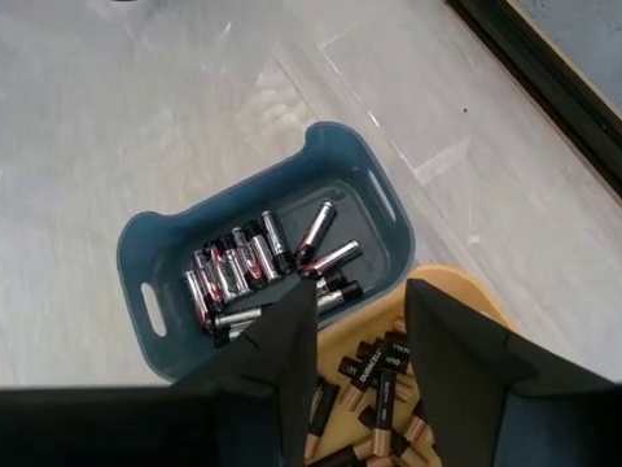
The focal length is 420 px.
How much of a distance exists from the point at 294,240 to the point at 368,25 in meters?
0.181

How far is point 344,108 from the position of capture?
30.8 centimetres

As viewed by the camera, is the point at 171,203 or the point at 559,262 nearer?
the point at 559,262

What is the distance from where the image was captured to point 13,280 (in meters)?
0.325

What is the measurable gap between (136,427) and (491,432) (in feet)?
0.168

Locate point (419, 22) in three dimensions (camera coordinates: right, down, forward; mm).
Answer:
(83, -161, 316)

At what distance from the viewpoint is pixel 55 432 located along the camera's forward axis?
0.035 meters

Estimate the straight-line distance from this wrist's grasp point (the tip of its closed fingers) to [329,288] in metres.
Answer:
0.153

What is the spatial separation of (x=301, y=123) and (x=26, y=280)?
0.241 meters

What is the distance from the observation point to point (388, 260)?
0.262 meters

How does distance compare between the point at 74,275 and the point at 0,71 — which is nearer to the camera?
the point at 74,275

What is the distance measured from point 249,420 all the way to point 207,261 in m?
0.245

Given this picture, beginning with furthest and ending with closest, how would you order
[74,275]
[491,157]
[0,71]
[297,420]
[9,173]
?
[0,71] → [9,173] → [74,275] → [491,157] → [297,420]

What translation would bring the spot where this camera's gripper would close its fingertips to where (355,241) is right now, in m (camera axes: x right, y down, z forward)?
(0.015, -0.013, 0.157)

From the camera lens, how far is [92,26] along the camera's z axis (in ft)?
1.267

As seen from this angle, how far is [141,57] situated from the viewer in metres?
0.363

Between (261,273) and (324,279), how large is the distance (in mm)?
42

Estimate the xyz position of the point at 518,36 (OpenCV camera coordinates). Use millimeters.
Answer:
(143, -135, 282)

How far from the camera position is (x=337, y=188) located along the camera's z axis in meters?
0.282

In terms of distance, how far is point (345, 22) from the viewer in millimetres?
330

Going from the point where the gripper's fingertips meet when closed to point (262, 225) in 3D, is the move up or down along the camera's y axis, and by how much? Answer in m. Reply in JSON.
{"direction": "up", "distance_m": 0.024}

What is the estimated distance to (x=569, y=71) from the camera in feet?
0.871

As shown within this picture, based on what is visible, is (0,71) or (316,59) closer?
(316,59)

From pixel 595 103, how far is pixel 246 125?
0.777 feet

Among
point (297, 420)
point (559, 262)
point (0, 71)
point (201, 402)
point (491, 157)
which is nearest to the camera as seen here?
point (201, 402)

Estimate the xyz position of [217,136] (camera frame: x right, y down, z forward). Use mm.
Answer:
(-72, -74, 324)

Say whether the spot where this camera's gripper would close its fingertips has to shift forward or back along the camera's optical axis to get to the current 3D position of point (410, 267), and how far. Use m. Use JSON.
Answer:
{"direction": "forward", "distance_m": 0.097}
